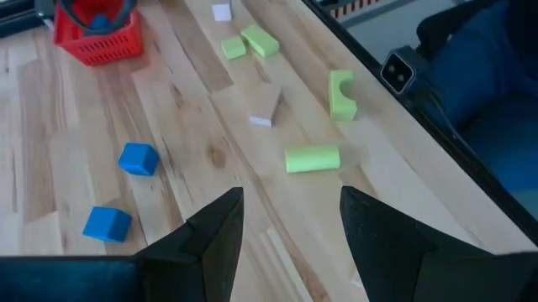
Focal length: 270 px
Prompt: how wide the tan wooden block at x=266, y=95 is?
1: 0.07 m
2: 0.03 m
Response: 2

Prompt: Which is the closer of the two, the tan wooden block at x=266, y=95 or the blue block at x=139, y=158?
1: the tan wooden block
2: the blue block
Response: 2

